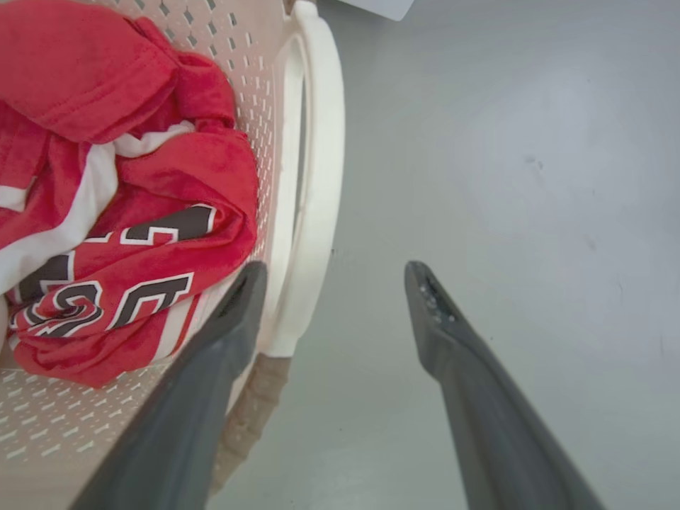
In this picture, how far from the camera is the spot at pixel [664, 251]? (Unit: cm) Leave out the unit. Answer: 40.1
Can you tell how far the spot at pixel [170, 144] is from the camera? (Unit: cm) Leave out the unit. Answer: 19.8
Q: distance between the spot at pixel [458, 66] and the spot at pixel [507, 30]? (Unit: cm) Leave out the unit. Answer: 8.8
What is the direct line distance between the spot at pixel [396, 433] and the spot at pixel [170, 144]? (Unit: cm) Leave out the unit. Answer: 26.5
